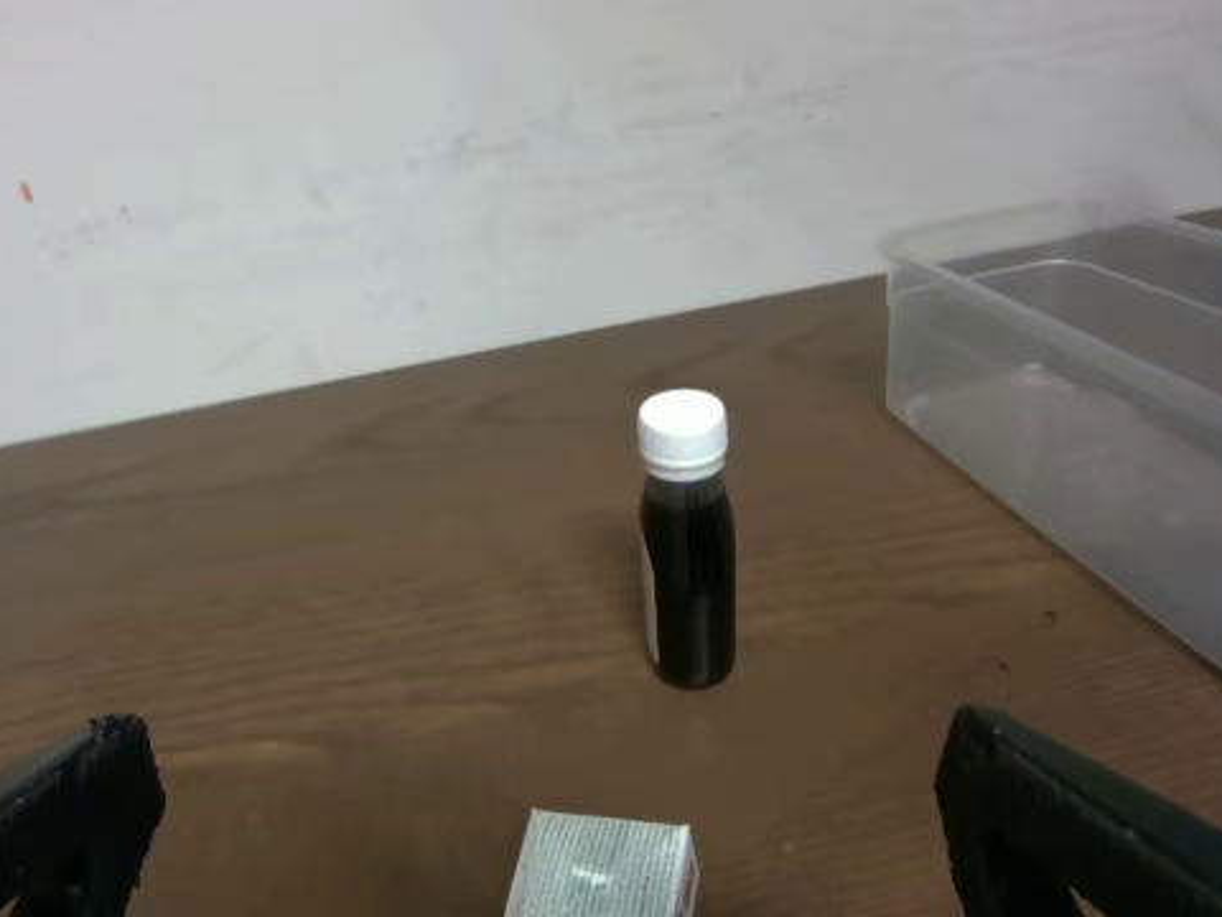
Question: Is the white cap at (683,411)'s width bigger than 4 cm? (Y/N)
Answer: N

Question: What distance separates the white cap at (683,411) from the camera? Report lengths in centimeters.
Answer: The z-distance from the camera to the white cap at (683,411) is 28 cm.

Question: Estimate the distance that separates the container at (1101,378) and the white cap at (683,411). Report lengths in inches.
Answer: Straight-line distance, the container at (1101,378) to the white cap at (683,411): 7 in.

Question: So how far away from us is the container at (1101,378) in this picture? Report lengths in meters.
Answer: The distance from the camera to the container at (1101,378) is 0.31 m.

